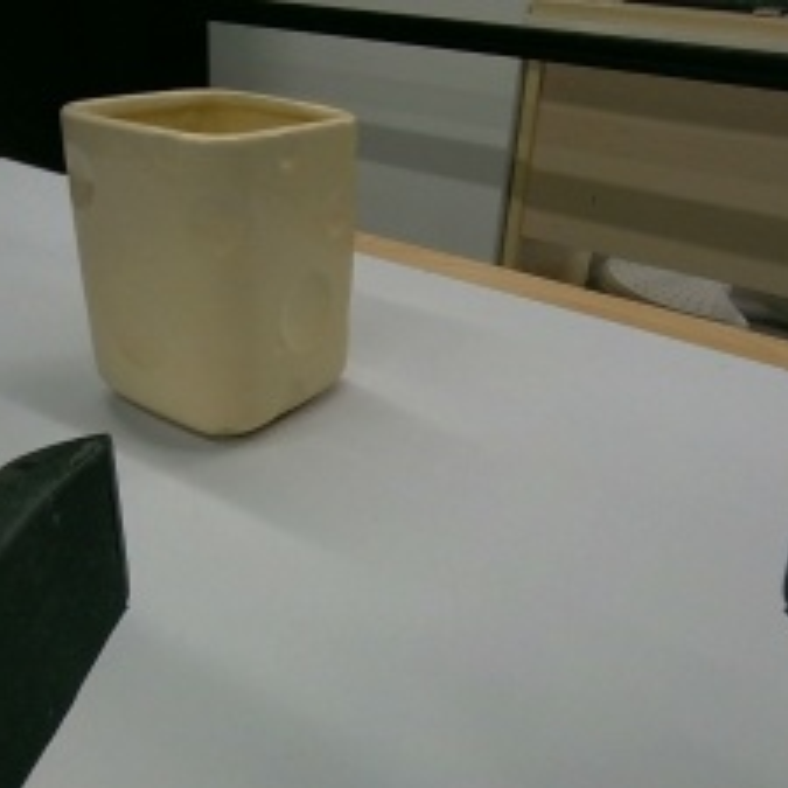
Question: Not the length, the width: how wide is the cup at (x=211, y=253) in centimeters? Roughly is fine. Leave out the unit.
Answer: 10

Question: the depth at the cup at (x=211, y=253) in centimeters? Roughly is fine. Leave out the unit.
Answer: 24

